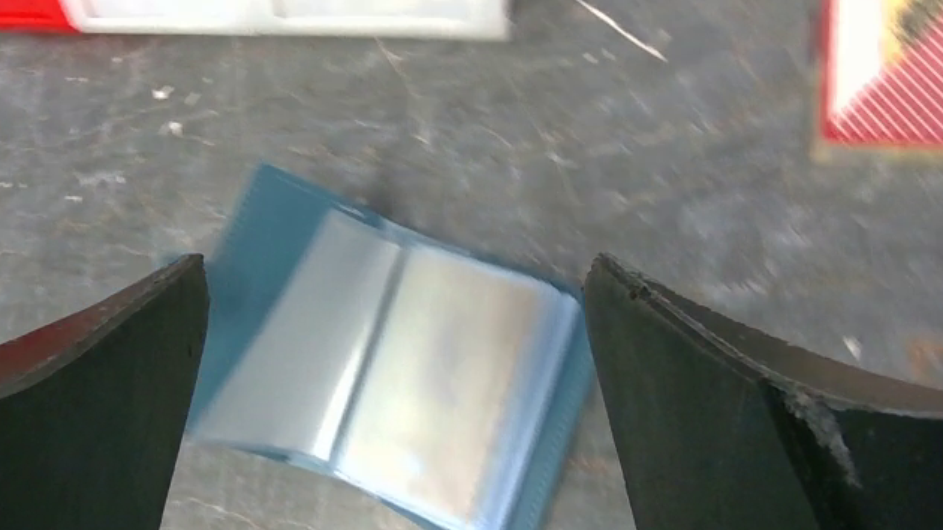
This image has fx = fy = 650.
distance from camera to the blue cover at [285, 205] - 240 millimeters
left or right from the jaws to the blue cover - Left
